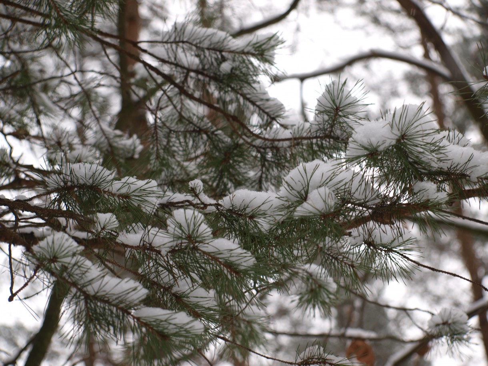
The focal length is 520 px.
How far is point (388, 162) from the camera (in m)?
0.823
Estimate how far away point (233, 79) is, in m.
1.186
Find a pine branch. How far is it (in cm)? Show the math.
Position in the image: (372, 55)
Opposite edges: (274, 79), (444, 67)
Apparent span = sqrt((444 - 274)^2 + (79 - 67)^2) = 170 px
Physical span: about 65.0 cm
Depth = focal length * physical span / apparent span = 520 * 65.0 / 170 = 198.8 cm
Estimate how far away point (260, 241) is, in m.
0.894
